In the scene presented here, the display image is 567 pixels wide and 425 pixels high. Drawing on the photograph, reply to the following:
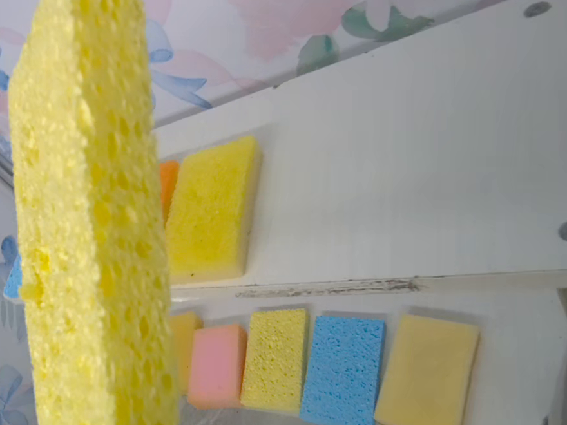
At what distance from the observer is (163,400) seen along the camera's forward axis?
8.0 centimetres

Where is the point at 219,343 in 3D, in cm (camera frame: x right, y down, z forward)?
(-8.8, 16.9, 59.3)

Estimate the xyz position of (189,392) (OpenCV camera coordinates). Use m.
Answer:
(-0.125, 0.229, 0.566)

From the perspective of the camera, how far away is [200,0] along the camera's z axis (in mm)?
537

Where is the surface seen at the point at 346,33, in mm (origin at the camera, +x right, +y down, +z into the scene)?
(61, -190, 566)

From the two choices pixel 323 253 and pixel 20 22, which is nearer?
pixel 323 253

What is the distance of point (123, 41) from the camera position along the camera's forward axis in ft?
0.265

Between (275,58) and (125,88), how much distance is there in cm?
53.6

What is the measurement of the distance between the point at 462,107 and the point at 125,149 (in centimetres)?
28.7

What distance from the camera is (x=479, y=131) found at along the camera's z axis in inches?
12.36

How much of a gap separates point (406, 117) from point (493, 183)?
77 millimetres

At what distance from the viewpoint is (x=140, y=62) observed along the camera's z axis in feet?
0.270

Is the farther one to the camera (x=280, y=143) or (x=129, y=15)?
(x=280, y=143)

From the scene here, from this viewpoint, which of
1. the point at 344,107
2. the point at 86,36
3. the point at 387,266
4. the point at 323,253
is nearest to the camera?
the point at 86,36

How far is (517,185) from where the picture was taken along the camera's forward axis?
11.17 inches

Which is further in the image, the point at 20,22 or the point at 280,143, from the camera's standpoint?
the point at 20,22

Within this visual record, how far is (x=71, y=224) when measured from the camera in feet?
0.274

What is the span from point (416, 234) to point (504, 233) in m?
0.038

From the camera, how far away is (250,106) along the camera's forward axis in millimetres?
428

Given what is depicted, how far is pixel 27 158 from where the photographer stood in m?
0.110

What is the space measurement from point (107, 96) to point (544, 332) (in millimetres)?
530

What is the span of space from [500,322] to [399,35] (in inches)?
12.01

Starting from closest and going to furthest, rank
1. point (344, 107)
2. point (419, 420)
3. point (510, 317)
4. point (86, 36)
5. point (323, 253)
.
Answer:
point (86, 36) → point (323, 253) → point (344, 107) → point (419, 420) → point (510, 317)
